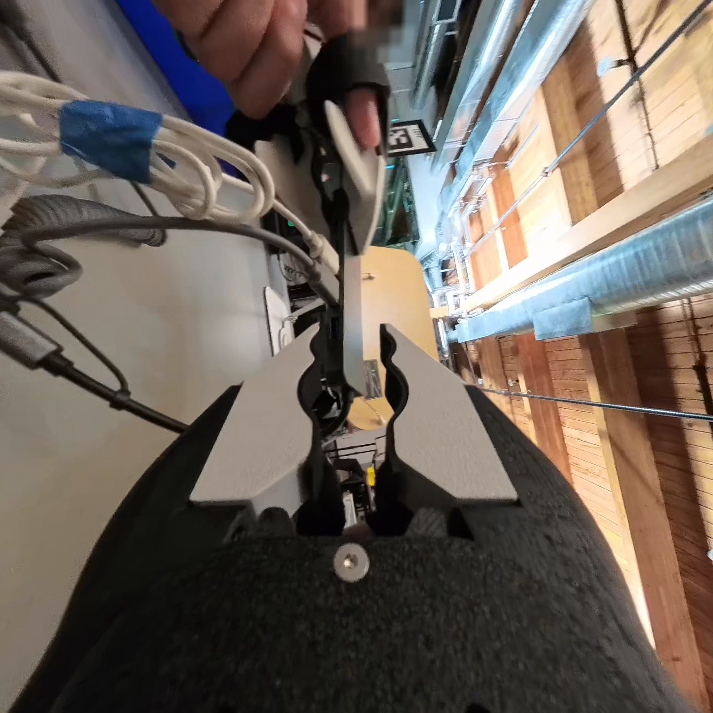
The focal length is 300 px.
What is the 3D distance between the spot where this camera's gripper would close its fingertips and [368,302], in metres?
0.416

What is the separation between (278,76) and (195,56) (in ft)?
0.117

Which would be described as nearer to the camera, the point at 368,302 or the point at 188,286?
the point at 188,286

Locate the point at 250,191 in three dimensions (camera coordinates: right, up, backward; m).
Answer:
(-0.042, 0.064, -0.117)

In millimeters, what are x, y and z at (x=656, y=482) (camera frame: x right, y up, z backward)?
(2837, -1191, -2826)

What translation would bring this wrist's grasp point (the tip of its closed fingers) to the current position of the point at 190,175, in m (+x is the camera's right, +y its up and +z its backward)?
(-0.175, 0.177, -0.165)

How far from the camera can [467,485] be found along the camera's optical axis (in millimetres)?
65

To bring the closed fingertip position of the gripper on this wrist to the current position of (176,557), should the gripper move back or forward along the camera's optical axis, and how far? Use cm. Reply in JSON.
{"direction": "back", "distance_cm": 9.9}

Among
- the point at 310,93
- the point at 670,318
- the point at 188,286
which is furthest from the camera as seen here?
the point at 670,318

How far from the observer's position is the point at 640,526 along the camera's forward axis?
280.7cm

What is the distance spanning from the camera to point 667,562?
277.8cm

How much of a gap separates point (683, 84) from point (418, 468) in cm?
368.2

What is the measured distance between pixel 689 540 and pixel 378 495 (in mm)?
4060

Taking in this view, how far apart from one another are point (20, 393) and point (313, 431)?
0.136 metres

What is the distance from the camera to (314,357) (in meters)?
0.108

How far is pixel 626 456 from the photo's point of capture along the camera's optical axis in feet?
9.349

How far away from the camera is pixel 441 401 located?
0.088 metres

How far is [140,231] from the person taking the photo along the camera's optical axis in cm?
20.1

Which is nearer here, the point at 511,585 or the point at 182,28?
the point at 511,585

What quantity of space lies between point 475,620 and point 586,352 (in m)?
3.701

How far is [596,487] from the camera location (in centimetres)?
364.9

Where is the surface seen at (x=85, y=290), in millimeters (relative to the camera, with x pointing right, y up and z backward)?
(-148, 36, -163)

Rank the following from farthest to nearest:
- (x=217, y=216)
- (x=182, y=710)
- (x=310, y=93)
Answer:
(x=310, y=93) → (x=217, y=216) → (x=182, y=710)

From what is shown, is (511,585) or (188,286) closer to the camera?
(511,585)

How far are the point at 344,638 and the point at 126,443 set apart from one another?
0.613 ft

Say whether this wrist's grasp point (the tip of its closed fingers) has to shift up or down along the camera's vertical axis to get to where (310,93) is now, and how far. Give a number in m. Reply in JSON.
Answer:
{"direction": "up", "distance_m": 0.116}

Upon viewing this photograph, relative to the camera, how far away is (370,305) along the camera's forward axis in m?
0.561
